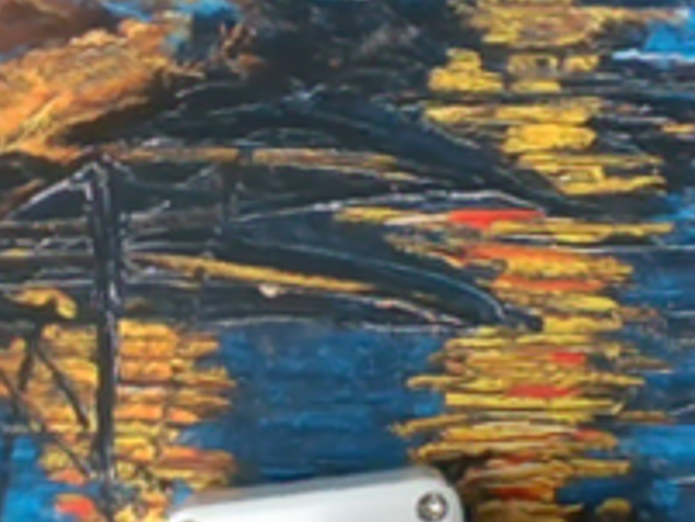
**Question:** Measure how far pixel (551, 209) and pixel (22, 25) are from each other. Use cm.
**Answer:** 14.5

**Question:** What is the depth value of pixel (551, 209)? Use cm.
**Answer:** 40.4

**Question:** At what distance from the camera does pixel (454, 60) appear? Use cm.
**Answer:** 40.5

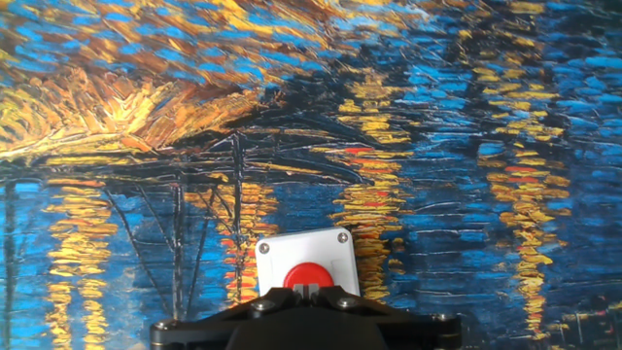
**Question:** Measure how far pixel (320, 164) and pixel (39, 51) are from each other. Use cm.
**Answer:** 25.1

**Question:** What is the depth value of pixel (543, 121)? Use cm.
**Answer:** 37.0

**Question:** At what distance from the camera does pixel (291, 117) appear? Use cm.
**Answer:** 36.5

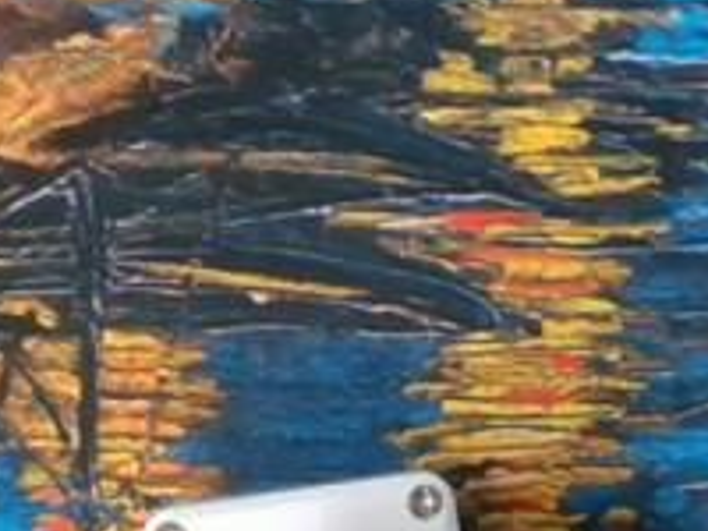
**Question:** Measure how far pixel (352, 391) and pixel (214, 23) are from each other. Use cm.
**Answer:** 10.0

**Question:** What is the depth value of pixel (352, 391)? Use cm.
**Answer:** 39.6

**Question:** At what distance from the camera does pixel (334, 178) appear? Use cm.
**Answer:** 40.2

